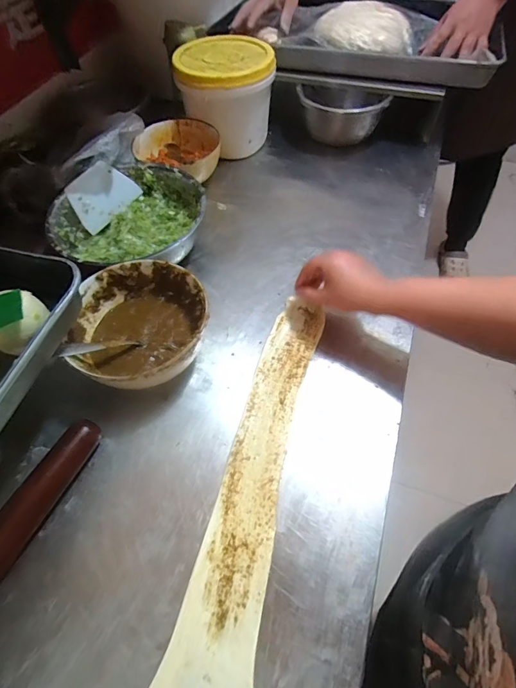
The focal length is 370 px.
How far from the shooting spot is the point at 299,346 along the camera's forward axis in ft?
1.683

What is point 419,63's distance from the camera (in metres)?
0.688

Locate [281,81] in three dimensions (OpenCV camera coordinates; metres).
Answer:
(0.048, -0.534, 0.762)

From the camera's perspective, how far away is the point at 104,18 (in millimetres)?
892

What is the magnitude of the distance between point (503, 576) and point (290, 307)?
395 millimetres

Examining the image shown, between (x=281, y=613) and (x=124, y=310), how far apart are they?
39.8 cm

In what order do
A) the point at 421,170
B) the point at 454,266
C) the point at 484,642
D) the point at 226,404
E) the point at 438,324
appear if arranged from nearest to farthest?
the point at 484,642
the point at 438,324
the point at 226,404
the point at 421,170
the point at 454,266

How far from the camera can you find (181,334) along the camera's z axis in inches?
19.32

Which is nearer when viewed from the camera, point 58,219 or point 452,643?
point 452,643

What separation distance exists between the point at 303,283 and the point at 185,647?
1.352ft

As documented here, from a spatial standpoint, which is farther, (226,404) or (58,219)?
(58,219)

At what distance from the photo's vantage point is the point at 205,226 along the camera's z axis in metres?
0.657

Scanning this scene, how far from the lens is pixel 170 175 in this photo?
2.108 feet

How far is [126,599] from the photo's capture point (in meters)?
0.359

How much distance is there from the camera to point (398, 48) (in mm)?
763

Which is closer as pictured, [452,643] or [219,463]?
[452,643]

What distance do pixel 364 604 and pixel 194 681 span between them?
0.165 meters

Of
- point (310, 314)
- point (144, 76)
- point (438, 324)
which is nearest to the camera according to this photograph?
point (438, 324)

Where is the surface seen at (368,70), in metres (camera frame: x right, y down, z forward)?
(0.216, -0.536, 0.734)

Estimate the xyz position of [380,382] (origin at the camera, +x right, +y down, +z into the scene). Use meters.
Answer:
(0.163, 0.051, 0.501)

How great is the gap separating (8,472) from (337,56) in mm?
908

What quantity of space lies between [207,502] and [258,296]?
11.77 inches

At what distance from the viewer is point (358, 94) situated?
2.488ft
